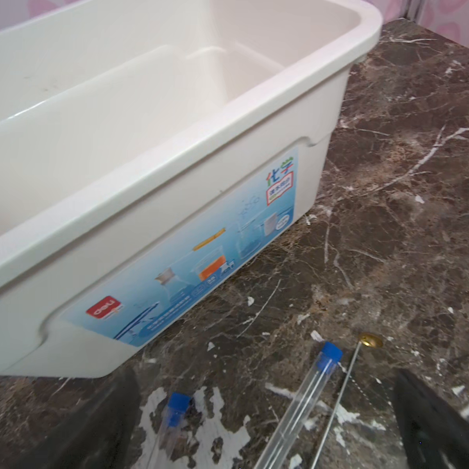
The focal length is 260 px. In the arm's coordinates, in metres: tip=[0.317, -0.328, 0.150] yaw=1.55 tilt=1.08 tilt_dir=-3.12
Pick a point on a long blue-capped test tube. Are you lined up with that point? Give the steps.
Long blue-capped test tube: pixel (289, 435)
Going straight down, the gripper lands at: (274, 411)
Offset right in the image: about 0.011 m
Offset up in the image: about -0.015 m
Image right, in the arm's axes = (cos(yaw), sin(yaw)) = (cos(1.55), sin(1.55)) = (0.021, 1.000)
Image up, in the arm's axes = (-sin(yaw), cos(yaw)) = (-1.000, 0.021)
Move = offset right * image right + offset up * image up = 0.011 * (0.021, 1.000) + (-0.015) * (-1.000, 0.021) = (0.015, 0.011) m
Goal = tip + move = (0.317, -0.328) + (0.015, 0.011) = (0.332, -0.317) m
Length of the move = sqrt(0.015^2 + 0.011^2) = 0.019 m
Lined up (within 0.02 m)? 0.019 < 0.02, so yes
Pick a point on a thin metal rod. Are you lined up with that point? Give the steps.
Thin metal rod: pixel (360, 342)
Going straight down, the gripper lands at: (274, 411)
Offset right in the image: about 0.075 m
Offset up in the image: about 0.046 m
Image right, in the arm's axes = (cos(yaw), sin(yaw)) = (cos(1.55), sin(1.55)) = (0.021, 1.000)
Image up, in the arm's axes = (-sin(yaw), cos(yaw)) = (-1.000, 0.021)
Move = offset right * image right + offset up * image up = 0.075 * (0.021, 1.000) + 0.046 * (-1.000, 0.021) = (-0.044, 0.076) m
Goal = tip + move = (0.317, -0.328) + (-0.044, 0.076) = (0.273, -0.252) m
Length of the move = sqrt((-0.044)^2 + 0.076^2) = 0.088 m
Lined up (within 0.02 m)? 0.088 >= 0.02, so no
